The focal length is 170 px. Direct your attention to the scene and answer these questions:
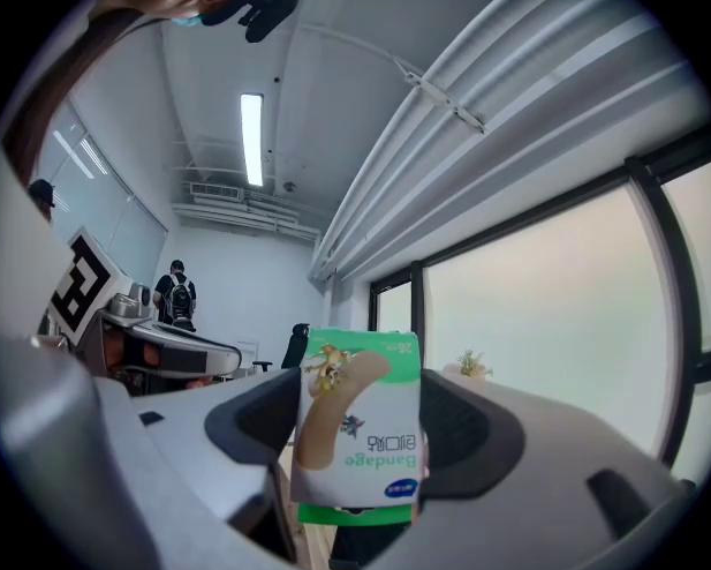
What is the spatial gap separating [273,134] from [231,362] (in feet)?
8.87

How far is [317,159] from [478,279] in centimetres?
245.1

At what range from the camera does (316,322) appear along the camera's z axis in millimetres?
3107

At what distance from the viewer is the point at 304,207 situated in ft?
9.55

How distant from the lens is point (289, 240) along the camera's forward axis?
320.9cm

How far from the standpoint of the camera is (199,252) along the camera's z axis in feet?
8.22

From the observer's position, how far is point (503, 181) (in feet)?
2.02

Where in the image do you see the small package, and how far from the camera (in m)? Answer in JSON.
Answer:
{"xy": [360, 428], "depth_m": 0.075}

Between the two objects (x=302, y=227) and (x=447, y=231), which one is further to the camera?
(x=302, y=227)

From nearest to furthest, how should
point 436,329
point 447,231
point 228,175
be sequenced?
point 447,231, point 436,329, point 228,175

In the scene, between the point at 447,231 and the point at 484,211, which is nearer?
the point at 484,211

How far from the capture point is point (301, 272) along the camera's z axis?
10.446 ft

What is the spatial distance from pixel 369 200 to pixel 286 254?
2.40 metres

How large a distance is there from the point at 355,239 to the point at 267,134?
1.86 m

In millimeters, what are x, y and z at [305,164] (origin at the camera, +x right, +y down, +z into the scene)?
(-723, -1744, 2180)

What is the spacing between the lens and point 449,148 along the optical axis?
2.185 ft

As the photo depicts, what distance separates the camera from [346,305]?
8.403ft

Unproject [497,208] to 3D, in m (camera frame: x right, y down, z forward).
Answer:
(0.777, -0.424, 0.748)
